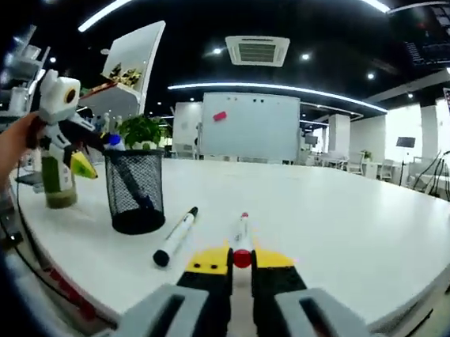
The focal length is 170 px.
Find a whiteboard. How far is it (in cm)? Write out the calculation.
Position in the image: (259, 128)
Edges: (202, 122), (298, 129)
Size in pixels = sqrt((298 - 202)^2 + (129 - 122)^2) = 96 px
Physical size: about 87.6 cm
Distance = focal length * physical size / size in pixels = 170 * 87.6 / 96 = 155.1 cm
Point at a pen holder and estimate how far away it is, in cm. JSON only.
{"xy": [133, 170], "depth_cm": 14.9}
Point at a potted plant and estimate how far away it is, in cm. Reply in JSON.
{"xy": [141, 132], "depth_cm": 83.2}
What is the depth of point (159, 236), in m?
0.17
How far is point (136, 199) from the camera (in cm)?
15.7
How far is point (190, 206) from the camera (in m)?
0.28
